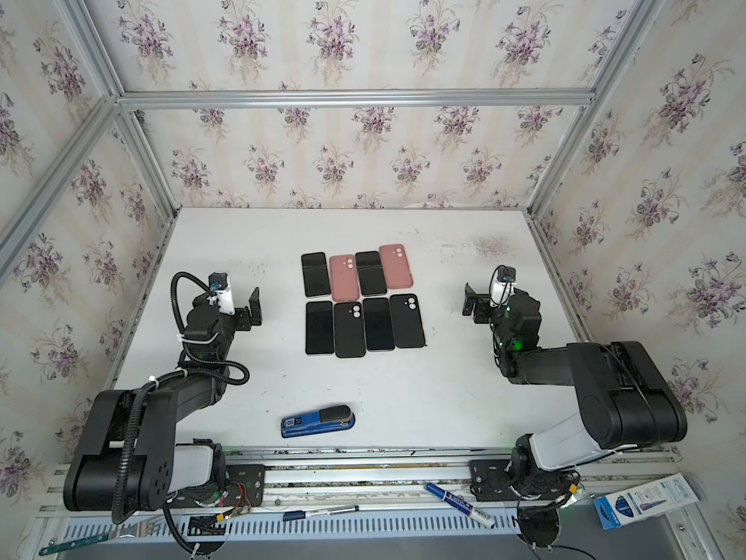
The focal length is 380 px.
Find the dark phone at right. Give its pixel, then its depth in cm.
(314, 265), 108.7 cm
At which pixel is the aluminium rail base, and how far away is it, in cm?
(311, 472), 76.5 cm
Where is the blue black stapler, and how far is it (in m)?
(329, 417), 0.783 m
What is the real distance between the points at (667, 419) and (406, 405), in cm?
48.9
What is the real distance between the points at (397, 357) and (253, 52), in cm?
82.6
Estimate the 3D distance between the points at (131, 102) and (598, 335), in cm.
134.3
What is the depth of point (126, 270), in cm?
102.2
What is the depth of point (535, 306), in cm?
73.7
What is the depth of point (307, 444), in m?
0.799
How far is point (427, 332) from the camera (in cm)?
95.9
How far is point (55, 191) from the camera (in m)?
0.724
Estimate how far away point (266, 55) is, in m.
0.959
